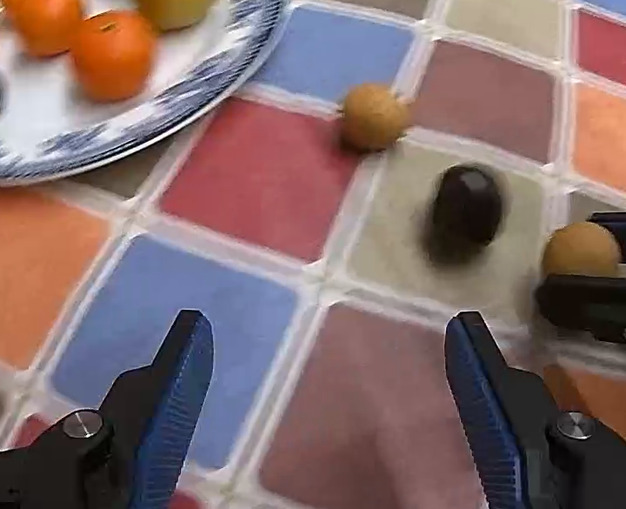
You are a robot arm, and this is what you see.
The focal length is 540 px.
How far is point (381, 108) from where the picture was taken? 193mm
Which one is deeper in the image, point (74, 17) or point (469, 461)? point (74, 17)
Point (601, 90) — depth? 234mm
